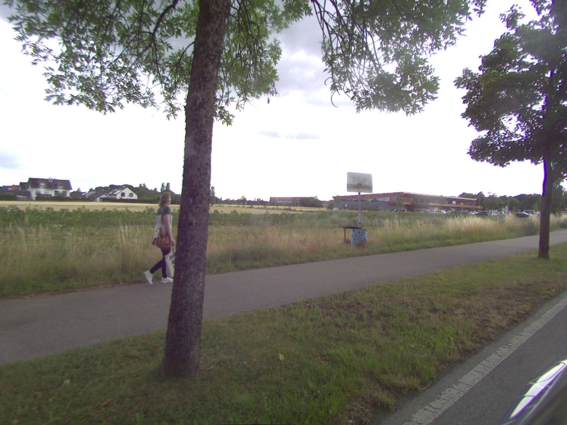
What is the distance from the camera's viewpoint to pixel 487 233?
20.0m

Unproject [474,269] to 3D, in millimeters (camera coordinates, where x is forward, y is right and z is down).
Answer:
(8850, 4560, 1319)

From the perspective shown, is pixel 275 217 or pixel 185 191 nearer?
pixel 185 191

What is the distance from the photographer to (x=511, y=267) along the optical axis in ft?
30.3

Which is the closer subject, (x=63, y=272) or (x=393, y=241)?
(x=63, y=272)

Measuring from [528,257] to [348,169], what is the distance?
19.2 feet

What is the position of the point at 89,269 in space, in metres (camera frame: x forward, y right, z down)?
(6.84, -3.92, 1.11)

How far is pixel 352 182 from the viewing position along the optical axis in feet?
42.3

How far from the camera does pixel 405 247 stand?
43.9 feet

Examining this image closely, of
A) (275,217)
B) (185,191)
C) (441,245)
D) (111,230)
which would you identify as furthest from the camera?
(275,217)

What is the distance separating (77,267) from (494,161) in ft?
38.5

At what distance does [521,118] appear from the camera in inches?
477

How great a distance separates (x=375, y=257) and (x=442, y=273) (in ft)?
9.66

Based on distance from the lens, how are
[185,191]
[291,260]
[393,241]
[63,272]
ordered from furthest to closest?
[393,241], [291,260], [63,272], [185,191]

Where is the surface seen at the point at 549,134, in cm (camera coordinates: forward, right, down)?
(991, 705, -201)

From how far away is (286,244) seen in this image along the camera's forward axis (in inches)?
421

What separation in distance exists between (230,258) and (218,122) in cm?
621

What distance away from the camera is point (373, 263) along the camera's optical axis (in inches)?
387

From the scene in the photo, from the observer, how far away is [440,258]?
11058mm

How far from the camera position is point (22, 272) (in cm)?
626

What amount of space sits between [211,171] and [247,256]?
6.58m

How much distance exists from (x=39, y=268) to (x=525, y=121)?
1438 centimetres

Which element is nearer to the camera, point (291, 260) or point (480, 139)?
point (291, 260)
